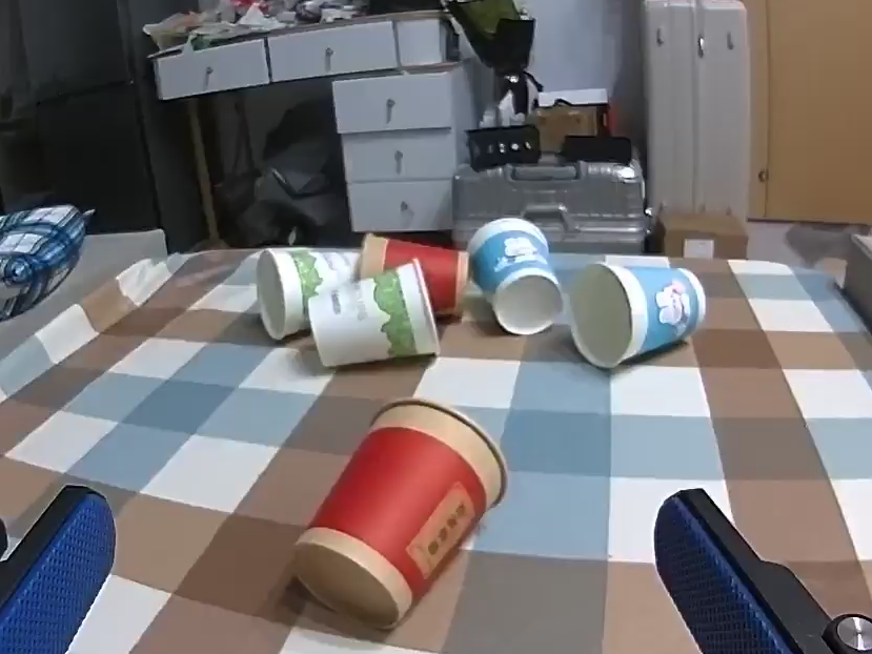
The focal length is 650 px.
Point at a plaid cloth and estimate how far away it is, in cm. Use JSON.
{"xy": [21, 254], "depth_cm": 49.4}
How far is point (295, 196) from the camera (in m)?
1.989
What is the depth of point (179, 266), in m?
0.673
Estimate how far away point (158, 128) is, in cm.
200.8
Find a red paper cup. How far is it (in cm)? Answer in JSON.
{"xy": [424, 473], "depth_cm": 25.3}
